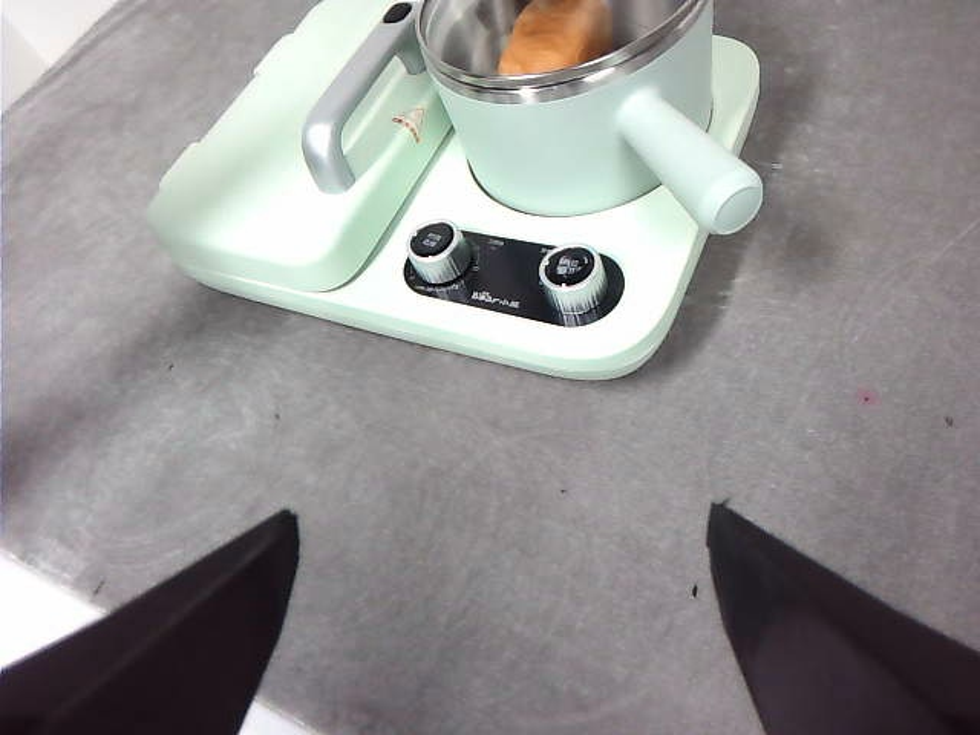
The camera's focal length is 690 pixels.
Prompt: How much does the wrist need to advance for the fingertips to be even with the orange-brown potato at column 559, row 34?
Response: 11.3 in

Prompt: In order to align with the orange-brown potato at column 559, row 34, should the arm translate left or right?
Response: right

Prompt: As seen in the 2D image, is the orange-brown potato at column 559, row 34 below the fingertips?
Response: no

